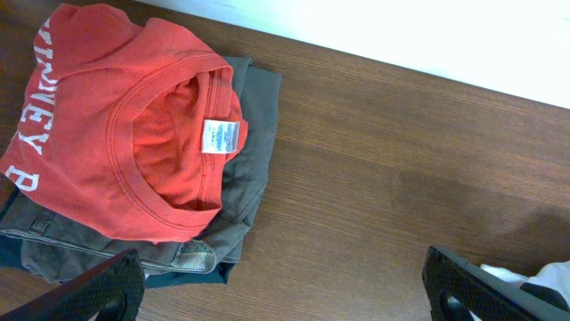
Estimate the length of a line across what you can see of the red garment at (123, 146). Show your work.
Physical size: about 22.5 cm
Endpoints: (99, 231), (160, 20)
Apparent size = sqrt((160 - 99)^2 + (231 - 20)^2) = 220 px
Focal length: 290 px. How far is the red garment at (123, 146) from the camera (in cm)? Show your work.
Distance = focal length * physical size / apparent size = 290 * 22.5 / 220 = 29.7 cm
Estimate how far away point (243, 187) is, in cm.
32.0
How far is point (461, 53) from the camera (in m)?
0.37
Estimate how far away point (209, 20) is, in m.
0.42
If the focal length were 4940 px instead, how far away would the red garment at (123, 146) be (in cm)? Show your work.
Distance = focal length * physical size / apparent size = 4940 * 22.5 / 220 = 505.2 cm
